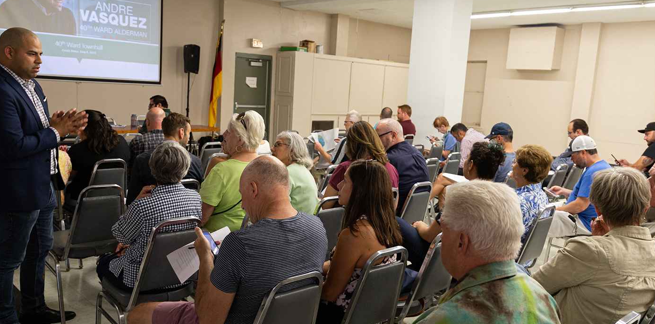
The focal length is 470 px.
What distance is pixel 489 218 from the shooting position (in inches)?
47.3

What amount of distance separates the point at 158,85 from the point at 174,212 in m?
7.44

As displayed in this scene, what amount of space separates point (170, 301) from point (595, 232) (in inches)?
81.2

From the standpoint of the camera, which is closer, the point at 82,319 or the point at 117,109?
the point at 82,319

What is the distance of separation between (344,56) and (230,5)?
3.02 metres

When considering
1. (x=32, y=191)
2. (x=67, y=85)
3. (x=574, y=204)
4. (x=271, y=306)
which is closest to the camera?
(x=271, y=306)

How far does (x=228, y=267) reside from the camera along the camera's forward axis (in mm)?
1706

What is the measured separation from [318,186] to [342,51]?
6.37 meters

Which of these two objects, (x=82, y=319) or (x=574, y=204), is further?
(x=574, y=204)

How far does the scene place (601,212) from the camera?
2.02 meters

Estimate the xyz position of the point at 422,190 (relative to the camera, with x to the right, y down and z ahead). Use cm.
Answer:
(85, 25, 416)

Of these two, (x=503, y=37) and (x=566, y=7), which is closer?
(x=566, y=7)

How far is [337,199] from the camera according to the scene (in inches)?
124

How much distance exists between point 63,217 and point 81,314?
1.31 meters

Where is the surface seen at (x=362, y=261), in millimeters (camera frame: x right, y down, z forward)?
(159, 447, 2095)

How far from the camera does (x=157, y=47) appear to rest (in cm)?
901

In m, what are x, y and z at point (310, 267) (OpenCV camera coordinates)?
(-0.07, 0.43, 1.92)

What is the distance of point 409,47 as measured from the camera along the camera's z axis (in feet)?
45.4

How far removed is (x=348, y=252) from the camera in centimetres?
209

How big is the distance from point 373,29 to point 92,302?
1085 cm

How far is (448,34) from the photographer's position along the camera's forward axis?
8.03 meters

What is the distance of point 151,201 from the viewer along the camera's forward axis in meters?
2.30

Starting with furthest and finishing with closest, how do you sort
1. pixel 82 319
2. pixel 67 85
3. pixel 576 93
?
1. pixel 576 93
2. pixel 67 85
3. pixel 82 319
